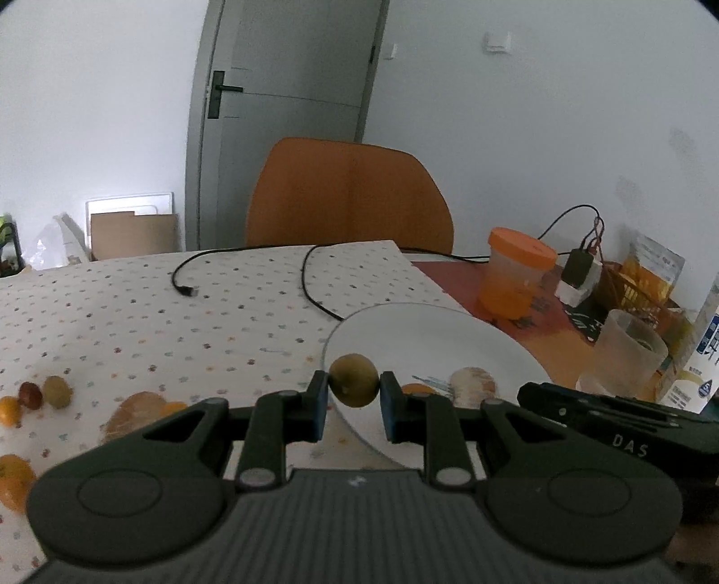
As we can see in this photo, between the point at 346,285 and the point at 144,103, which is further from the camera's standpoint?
the point at 144,103

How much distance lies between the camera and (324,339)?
13.05 inches

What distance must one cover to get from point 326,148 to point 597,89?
73.4cm

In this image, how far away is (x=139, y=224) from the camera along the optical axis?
1.313 m

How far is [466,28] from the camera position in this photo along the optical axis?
896mm

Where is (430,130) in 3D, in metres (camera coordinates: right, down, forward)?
(0.292, -0.679, 1.198)

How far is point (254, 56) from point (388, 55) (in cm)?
66.1

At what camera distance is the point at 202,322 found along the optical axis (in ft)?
1.042

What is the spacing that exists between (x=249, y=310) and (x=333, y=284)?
12.2cm

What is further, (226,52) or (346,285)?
(226,52)

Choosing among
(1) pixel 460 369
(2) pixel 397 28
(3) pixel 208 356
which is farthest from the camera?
(2) pixel 397 28

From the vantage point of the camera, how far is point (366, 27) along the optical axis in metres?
1.320

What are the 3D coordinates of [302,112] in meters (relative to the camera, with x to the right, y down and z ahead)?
(-0.272, -0.935, 1.468)

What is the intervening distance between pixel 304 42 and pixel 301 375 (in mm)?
1659

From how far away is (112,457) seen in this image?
2.13 inches

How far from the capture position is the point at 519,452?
64 millimetres

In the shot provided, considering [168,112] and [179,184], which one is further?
[179,184]

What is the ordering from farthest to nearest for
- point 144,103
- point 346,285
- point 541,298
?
point 144,103 > point 541,298 > point 346,285

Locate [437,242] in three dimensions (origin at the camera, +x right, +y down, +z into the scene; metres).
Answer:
(0.188, -0.136, 0.768)

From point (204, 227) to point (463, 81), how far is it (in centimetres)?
136.5

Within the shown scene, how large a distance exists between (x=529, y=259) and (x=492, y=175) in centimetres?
71.0

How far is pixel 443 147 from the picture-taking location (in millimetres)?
1153

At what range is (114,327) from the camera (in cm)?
27.8
